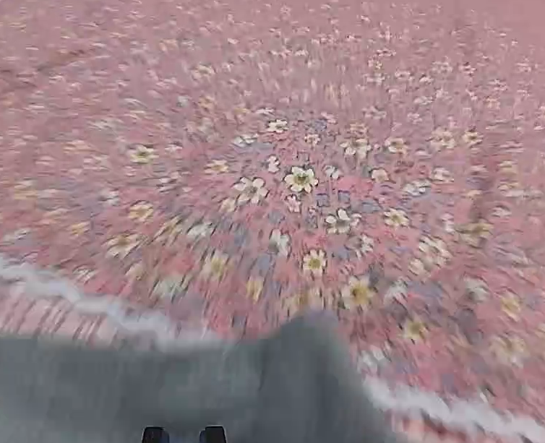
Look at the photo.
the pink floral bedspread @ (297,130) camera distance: 7.4 inches
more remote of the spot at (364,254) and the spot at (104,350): the spot at (364,254)
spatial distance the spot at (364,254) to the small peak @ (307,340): 1.4 inches
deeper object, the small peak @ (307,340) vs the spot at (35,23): the spot at (35,23)
